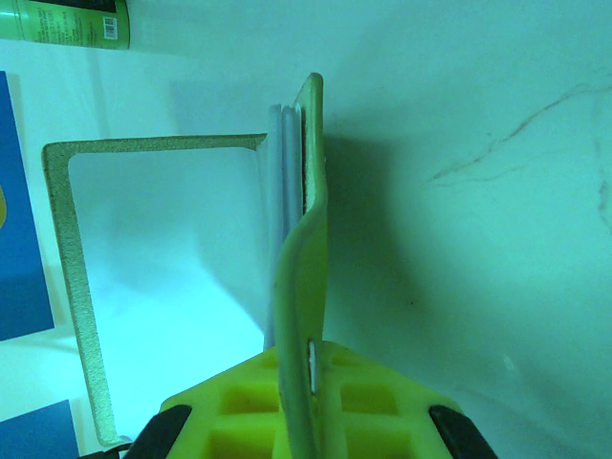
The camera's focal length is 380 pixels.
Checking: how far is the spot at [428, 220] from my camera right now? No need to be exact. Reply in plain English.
The depth is 10 cm.
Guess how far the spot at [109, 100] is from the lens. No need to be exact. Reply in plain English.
About 57 cm.
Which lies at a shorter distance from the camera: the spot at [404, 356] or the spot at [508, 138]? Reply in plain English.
Looks like the spot at [508, 138].
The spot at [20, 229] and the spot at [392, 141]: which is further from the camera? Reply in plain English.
I think the spot at [20, 229].
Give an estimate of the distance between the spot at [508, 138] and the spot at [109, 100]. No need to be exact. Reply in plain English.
Approximately 62 cm.
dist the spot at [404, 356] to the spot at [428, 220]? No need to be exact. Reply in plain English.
Roughly 4 cm in a straight line.
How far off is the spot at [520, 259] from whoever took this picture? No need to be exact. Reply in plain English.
Roughly 8 cm.
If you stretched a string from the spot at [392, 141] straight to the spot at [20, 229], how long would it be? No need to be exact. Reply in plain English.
Close to 67 cm.
